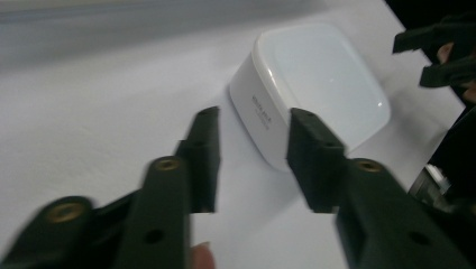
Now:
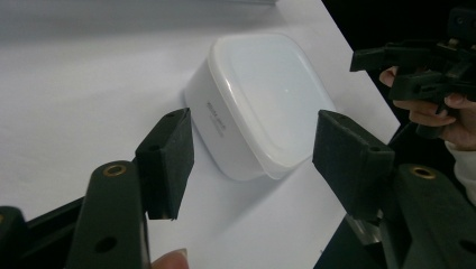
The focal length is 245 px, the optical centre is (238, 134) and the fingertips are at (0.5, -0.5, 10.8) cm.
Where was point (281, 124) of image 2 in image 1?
[327, 114]
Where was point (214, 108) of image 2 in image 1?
[260, 101]
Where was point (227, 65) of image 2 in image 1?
[271, 59]
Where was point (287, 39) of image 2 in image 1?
[331, 27]
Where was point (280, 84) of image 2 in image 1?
[324, 74]
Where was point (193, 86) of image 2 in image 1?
[238, 81]
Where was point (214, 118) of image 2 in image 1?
[260, 111]
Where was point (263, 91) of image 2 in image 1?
[307, 82]
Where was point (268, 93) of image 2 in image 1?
[313, 84]
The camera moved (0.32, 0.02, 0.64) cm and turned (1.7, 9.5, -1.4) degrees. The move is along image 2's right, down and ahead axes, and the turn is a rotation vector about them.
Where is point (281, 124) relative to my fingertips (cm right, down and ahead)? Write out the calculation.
Same point in image 1: (327, 114)
Lens distortion: small
Without the rotation = (327, 114) rotated by (-1.7, -9.5, 1.4) degrees = (283, 124)
Shift in x = 283 - 281 = 2 px, too small to triangulate
Estimated depth ~ 18.1 cm
Right of the camera = (x - centre x) * depth / focal length = (281 - 238) * 18.1 / 245 = 3.2 cm
Down from the camera = (y - centre y) * depth / focal length = (124 - 134) * 18.1 / 245 = -0.7 cm
Offset = (right, down, depth) - fingertips = (3.2, -0.7, 18.1) - (0.5, -0.5, 10.8) = (2.7, -0.2, 7.3) cm
If I closed now, would that point be between the fingertips? no
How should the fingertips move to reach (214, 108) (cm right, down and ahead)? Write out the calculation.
Same point in image 1: (260, 101)
Lens distortion: small
Without the rotation = (260, 101) rotated by (-1.7, -9.5, 1.4) degrees = (220, 108)
Shift in x = 220 - 214 = 6 px, too small to triangulate
Estimated depth ~ 18.1 cm
Right of the camera = (x - centre x) * depth / focal length = (214 - 238) * 18.1 / 245 = -1.8 cm
Down from the camera = (y - centre y) * depth / focal length = (108 - 134) * 18.1 / 245 = -1.9 cm
Offset = (right, down, depth) - fingertips = (-1.8, -1.9, 18.1) - (0.5, -0.5, 10.8) = (-2.3, -1.4, 7.3) cm
If I closed now, would that point be between the fingertips? no
